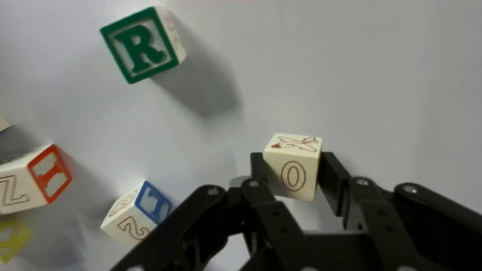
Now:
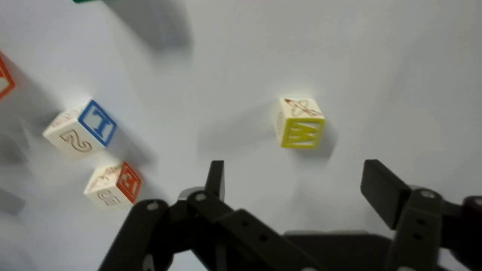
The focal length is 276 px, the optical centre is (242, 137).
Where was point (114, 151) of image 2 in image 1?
hidden
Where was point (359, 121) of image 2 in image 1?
[441, 154]
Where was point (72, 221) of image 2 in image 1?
out of view
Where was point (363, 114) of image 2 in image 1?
[444, 145]
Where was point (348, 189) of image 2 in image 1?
hidden
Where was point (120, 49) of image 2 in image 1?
[170, 123]
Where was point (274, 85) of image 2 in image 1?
[334, 130]
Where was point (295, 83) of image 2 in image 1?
[357, 124]
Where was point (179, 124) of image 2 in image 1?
hidden
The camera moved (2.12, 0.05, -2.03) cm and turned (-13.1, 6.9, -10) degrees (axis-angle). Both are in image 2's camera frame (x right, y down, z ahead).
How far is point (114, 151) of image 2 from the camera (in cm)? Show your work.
In image 1: hidden, so can't triangulate
Depth by eye ≈ 25.5 cm
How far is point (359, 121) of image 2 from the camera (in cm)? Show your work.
In image 1: (441, 154)
Lens distortion: small
With the camera's turn undone = (441, 154) rotated by (13.1, -6.9, 10) degrees = (394, 121)
Shift in x = 394 - 359 = 35 px
Pixels from centre = 394 - 242 = 152 px
Depth = (focal length * move right - pixels from centre * move ahead) / shift = (276 * 2.12 - 152 * (-2.03)) / 35 = (585.12 - (-308.56)) / 35 = 893.68 / 35 = 25.5 cm
